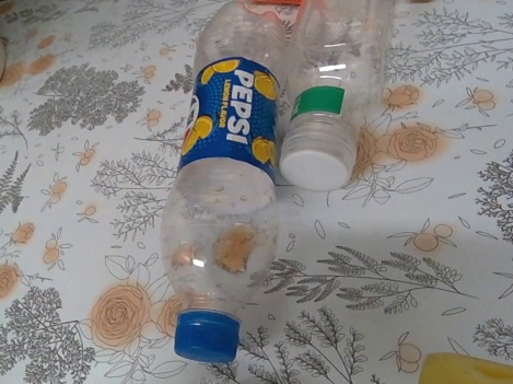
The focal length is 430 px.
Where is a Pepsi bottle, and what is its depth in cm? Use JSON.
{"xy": [226, 171], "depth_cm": 21.7}
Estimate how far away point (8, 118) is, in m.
0.415
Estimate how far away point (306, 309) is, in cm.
22.7
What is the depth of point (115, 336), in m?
0.256
